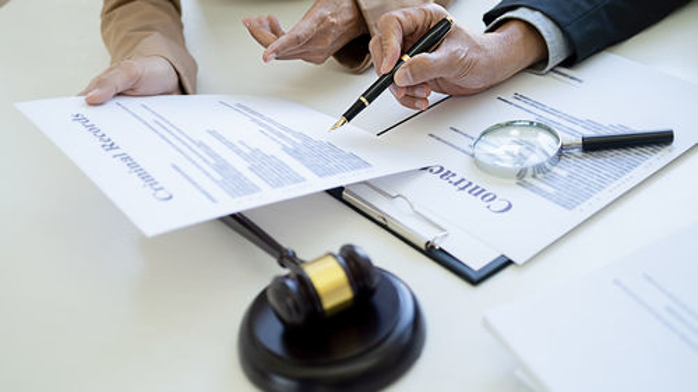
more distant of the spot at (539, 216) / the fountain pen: The fountain pen.
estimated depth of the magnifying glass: 0.782 meters.
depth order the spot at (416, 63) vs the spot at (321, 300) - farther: The spot at (416, 63).
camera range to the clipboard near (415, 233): 0.719 meters.
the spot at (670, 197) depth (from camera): 0.735 meters.
